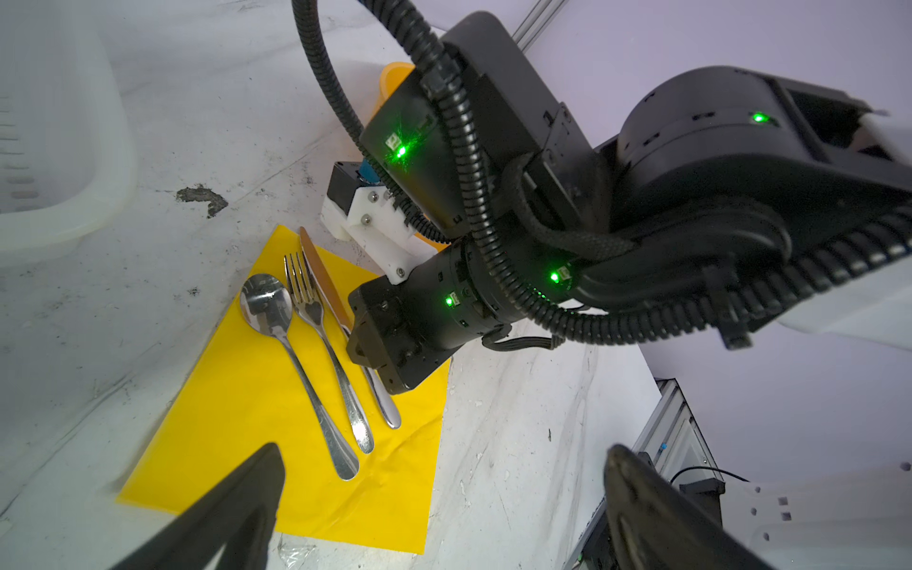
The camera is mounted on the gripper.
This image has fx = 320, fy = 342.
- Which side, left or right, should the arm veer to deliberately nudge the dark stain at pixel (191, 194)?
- Left.
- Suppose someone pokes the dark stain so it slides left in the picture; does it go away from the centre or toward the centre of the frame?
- Away from the centre.
